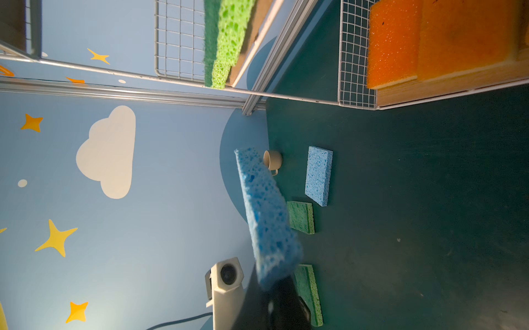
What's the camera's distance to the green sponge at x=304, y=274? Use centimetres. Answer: 48.7 cm
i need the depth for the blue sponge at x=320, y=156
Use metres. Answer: 0.426 m
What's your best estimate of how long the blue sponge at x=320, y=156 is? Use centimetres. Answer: 12.0 cm
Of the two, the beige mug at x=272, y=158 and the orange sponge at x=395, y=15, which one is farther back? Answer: the beige mug
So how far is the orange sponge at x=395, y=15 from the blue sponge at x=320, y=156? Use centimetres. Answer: 25.6 cm
